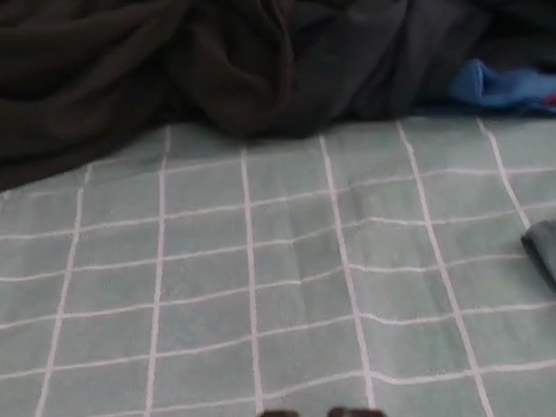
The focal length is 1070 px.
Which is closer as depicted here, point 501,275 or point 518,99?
point 501,275

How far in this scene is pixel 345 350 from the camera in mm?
471

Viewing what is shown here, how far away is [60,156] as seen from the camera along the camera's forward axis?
25.51 inches

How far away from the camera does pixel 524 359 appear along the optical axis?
457mm

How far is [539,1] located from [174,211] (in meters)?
0.251

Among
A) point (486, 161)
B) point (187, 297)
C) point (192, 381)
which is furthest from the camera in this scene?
point (486, 161)

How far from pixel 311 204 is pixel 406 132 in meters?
0.090

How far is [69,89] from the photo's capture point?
63.2 cm

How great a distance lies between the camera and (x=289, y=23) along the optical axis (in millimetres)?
658

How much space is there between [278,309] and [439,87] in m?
0.205

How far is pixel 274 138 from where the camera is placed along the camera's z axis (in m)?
0.655

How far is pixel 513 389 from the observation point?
44.2 cm

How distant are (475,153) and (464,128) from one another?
0.100 ft

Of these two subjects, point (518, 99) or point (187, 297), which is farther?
point (518, 99)

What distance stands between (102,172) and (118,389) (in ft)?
0.672

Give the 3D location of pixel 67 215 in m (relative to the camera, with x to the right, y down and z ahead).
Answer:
(-0.119, 0.004, 0.610)

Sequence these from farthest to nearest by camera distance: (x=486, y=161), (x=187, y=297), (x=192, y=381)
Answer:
(x=486, y=161) → (x=187, y=297) → (x=192, y=381)

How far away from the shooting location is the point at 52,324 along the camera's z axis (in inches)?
20.59

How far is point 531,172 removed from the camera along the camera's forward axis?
58.6 centimetres

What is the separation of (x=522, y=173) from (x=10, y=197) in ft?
0.972

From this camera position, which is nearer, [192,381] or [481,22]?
[192,381]

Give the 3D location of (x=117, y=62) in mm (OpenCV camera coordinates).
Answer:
(-94, -86, 634)

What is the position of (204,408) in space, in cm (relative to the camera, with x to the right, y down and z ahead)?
(-3.1, 8.5, 45.6)
